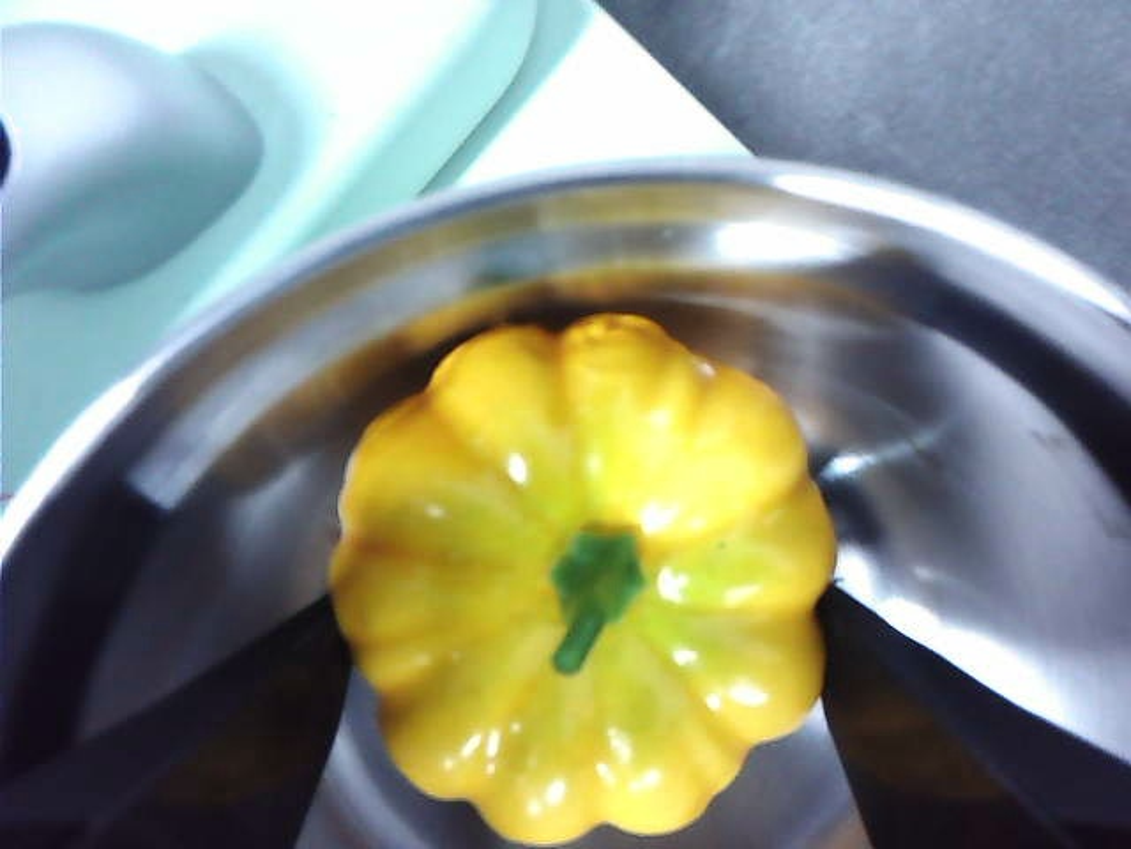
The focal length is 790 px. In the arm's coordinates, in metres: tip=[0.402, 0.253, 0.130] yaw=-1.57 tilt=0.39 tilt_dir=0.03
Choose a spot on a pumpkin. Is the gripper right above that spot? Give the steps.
Pumpkin: pixel (592, 573)
Where the gripper would land: (586, 613)
Offset right in the image ≈ 0.001 m
Offset up in the image ≈ 0.011 m
Image right, in the arm's axes = (cos(yaw), sin(yaw)) = (cos(-1.57), sin(-1.57)) = (0.001, -1.000)
Image up, in the arm's axes = (-sin(yaw), cos(yaw)) = (1.000, 0.001)
Move = offset right × image right + offset up × image up = 0.001 × (0.001, -1.000) + 0.011 × (1.000, 0.001) = (0.011, -0.001) m
Goal = tip + move = (0.402, 0.253) + (0.011, -0.001) = (0.413, 0.252) m
Distance to move = √(0.011² + (-0.001)²) = 0.011 m
Lined up (within 0.02 m)? 0.011 < 0.02, so yes
